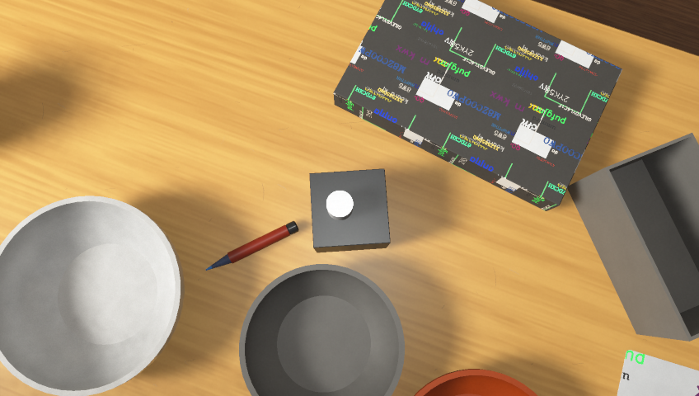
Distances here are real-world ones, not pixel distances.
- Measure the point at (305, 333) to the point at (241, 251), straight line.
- approx. 9.1 centimetres
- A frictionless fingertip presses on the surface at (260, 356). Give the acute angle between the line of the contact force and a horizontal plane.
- approx. 36 degrees
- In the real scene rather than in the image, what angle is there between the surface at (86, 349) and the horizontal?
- approx. 33 degrees
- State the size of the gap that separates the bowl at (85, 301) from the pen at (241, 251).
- approx. 2.4 centimetres
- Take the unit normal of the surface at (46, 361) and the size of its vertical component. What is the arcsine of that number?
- approx. 34 degrees
